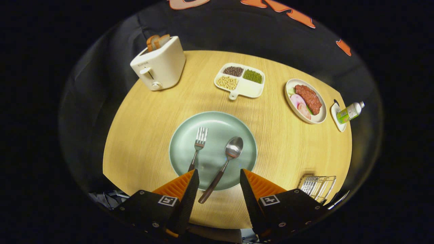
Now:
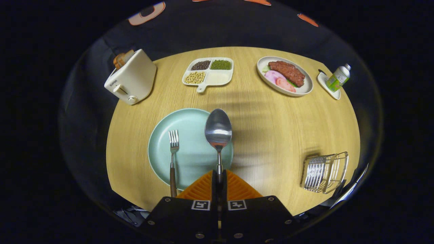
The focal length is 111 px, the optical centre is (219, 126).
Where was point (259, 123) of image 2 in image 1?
[275, 139]
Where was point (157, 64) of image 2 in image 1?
[187, 55]
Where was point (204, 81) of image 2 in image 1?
[236, 88]
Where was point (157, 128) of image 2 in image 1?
[185, 123]
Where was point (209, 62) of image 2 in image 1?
[241, 70]
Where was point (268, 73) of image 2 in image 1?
[293, 96]
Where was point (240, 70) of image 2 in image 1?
[269, 87]
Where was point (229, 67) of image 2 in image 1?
[260, 81]
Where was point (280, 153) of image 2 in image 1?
[285, 168]
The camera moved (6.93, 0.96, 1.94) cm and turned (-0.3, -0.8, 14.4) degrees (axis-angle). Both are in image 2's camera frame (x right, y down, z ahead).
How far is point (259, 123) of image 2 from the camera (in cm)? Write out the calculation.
In image 1: (275, 139)
Lens distortion: too large to triangulate
Estimated depth ~ 25.7 cm
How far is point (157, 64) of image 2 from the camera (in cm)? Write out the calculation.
In image 1: (187, 55)
Lens distortion: too large to triangulate
Estimated depth ~ 44.7 cm
